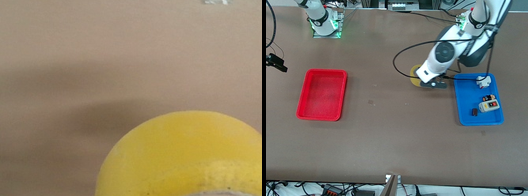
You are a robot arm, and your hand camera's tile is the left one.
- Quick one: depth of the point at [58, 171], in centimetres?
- 34.1cm
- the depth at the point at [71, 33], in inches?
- 11.9in
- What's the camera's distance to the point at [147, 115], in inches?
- 12.8in
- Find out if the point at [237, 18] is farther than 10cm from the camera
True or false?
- true
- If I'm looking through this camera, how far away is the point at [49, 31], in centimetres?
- 30.0cm
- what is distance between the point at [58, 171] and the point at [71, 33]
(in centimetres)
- 15.3cm
